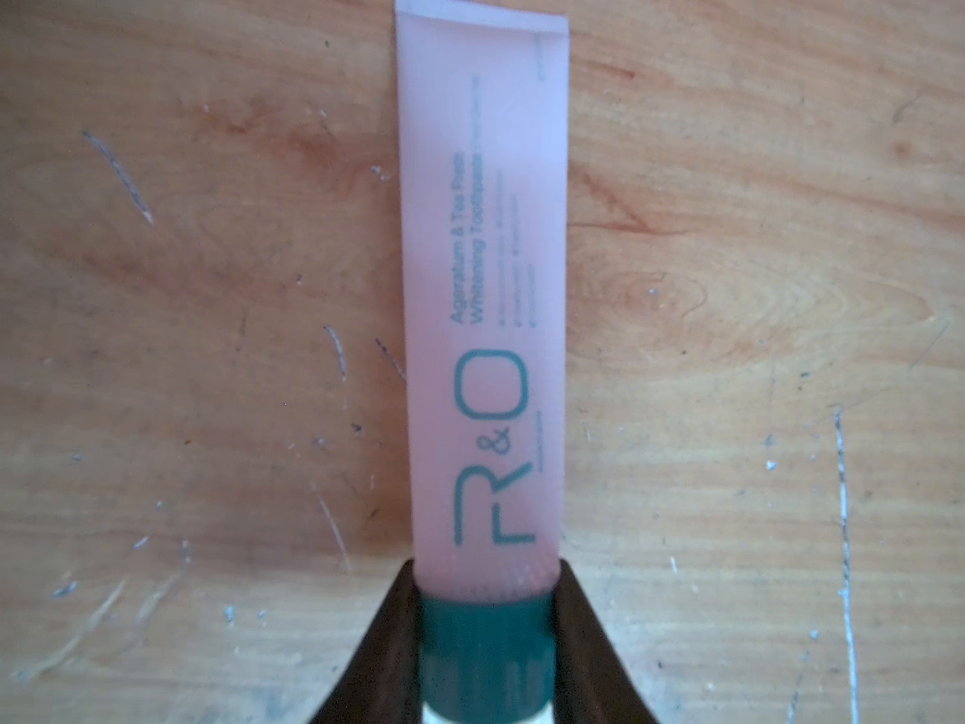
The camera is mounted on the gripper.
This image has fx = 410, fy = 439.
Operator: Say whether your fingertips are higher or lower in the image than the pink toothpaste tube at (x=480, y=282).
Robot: Lower.
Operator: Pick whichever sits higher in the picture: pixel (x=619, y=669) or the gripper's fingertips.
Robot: The gripper's fingertips.
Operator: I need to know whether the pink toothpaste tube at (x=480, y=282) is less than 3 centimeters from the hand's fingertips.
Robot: Nope.
